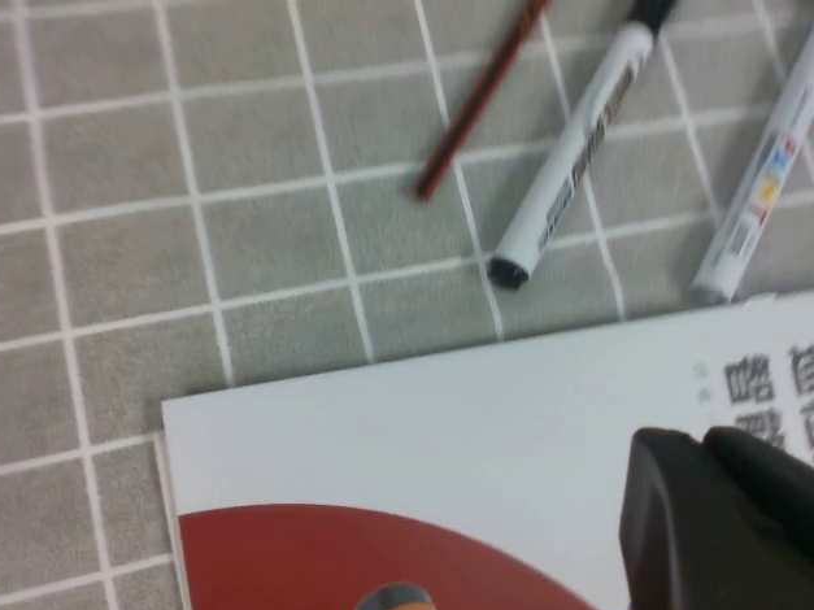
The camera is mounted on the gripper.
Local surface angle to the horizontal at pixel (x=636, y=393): 1 deg
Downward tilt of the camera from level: 74 deg
